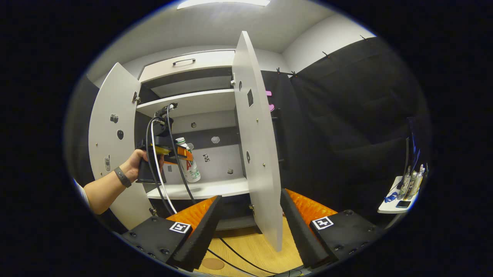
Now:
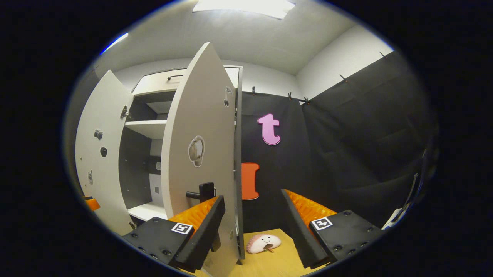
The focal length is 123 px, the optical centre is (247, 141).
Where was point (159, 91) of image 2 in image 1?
[165, 75]
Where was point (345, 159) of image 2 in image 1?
[335, 122]
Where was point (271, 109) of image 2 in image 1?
hidden
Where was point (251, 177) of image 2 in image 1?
hidden
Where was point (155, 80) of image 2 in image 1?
[161, 67]
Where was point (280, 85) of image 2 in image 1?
[268, 62]
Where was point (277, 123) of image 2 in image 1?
[270, 93]
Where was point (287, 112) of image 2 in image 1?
[278, 84]
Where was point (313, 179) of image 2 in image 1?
[309, 142]
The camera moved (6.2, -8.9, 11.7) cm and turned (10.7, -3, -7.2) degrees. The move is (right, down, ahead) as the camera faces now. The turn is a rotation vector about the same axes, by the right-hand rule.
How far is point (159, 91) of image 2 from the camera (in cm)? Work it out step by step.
In image 1: (165, 75)
Lens distortion: too large to triangulate
Depth ≈ 41.5 cm
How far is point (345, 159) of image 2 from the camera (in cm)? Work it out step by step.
In image 1: (335, 122)
Lens distortion: too large to triangulate
Depth ≈ 71.7 cm
